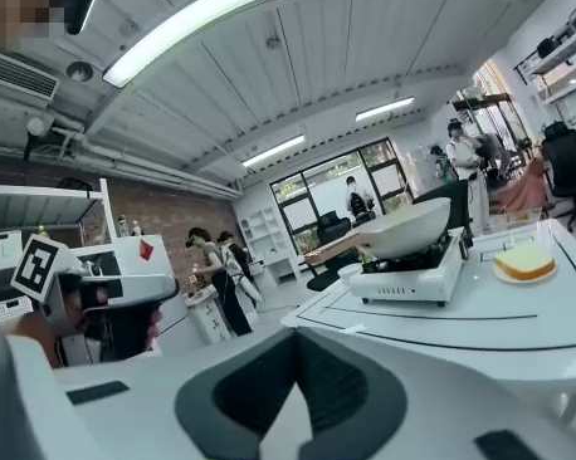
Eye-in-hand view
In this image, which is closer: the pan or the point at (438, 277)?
The point at (438, 277).
